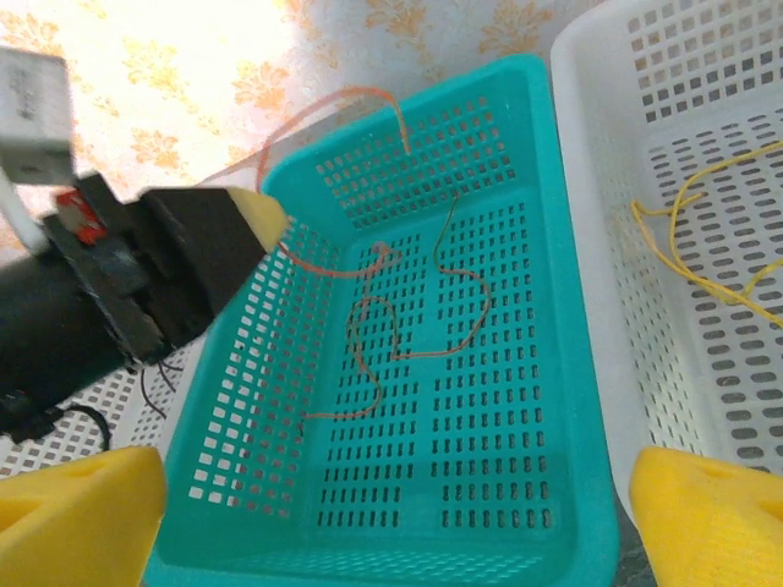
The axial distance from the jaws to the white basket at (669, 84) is 306 mm.
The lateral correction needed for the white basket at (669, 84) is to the right.
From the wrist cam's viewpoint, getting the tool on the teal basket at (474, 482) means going down.
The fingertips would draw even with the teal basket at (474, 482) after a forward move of 148 mm.
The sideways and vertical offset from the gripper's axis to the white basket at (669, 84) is 198 mm to the right and 56 mm up.
